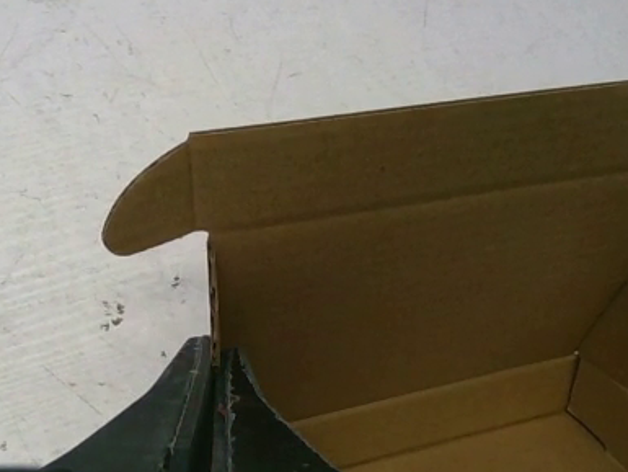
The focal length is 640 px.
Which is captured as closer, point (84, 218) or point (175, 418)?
point (175, 418)

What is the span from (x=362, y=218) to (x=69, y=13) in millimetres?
223

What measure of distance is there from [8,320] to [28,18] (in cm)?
15.3

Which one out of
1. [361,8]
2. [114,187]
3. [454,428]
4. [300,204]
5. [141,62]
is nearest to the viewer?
[300,204]

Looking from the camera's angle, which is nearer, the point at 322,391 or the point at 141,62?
the point at 322,391

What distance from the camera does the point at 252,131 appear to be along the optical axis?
0.113 meters

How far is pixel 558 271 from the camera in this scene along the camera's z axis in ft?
0.571

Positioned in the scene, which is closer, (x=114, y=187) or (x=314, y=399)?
(x=314, y=399)

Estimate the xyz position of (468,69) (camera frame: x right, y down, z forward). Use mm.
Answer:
(71, -77, 315)

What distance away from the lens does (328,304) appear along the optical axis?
15.3 cm

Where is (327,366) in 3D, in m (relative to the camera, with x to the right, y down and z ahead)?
(0.003, 0.035, 0.171)

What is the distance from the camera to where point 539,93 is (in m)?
0.130

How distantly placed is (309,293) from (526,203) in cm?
5.2

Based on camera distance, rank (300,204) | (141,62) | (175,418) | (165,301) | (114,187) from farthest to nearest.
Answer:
(141,62)
(114,187)
(165,301)
(300,204)
(175,418)

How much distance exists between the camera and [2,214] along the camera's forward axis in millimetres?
232

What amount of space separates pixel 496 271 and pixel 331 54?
172 mm

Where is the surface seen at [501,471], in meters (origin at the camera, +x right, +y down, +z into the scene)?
(0.058, 0.073, 0.200)

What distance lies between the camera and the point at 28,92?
265 millimetres

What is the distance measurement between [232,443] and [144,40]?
247 mm

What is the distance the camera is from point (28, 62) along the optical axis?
274 millimetres

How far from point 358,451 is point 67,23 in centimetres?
22.7

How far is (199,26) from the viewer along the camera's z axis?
302 mm

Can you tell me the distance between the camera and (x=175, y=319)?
22.2cm
